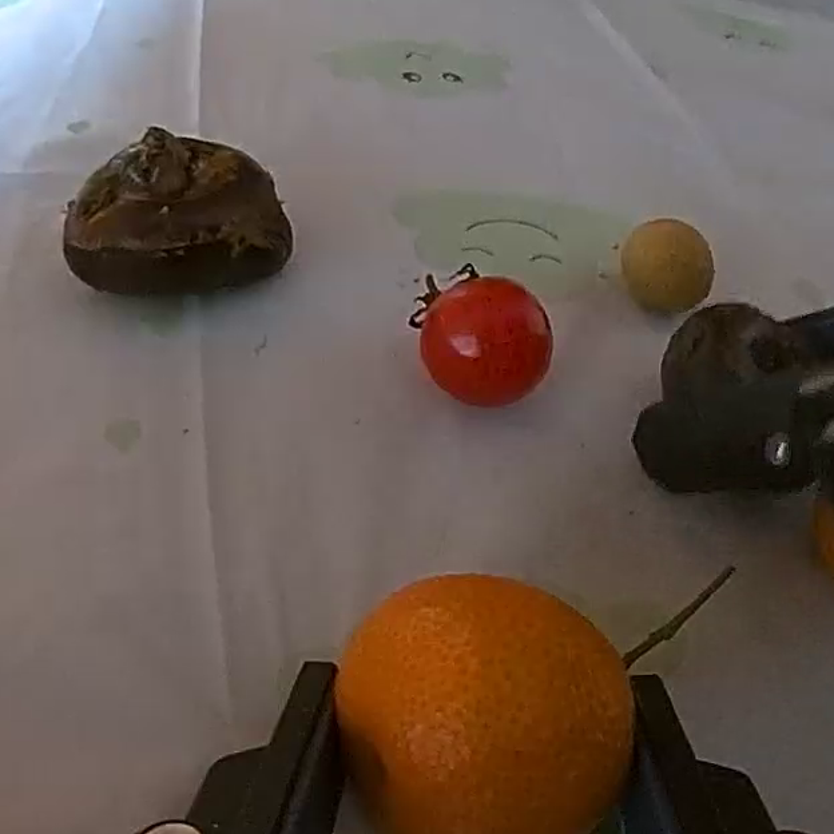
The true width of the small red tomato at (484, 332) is 2.5cm.
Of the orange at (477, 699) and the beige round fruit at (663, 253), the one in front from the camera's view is the orange.
